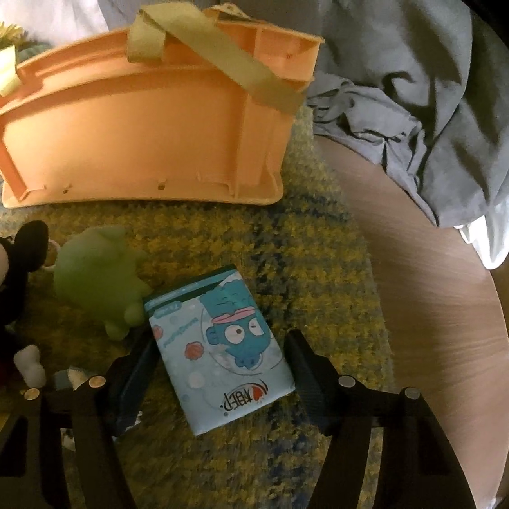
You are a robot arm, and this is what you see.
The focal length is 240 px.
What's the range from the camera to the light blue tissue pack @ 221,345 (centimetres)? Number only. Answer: 10.1
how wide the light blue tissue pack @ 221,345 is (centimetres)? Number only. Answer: 4.9
